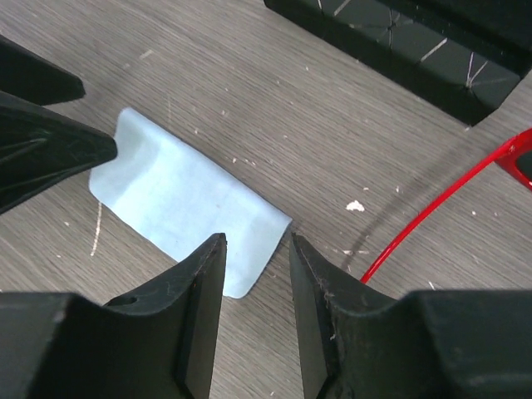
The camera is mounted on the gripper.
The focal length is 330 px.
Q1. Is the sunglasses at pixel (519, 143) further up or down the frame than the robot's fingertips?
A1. up

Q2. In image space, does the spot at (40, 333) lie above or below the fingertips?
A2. below

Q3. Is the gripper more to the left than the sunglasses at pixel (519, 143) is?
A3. yes

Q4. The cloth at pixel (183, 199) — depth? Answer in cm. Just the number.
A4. 22

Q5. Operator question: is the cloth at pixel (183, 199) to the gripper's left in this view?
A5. yes

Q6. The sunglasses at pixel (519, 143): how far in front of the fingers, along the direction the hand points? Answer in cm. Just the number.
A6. 5

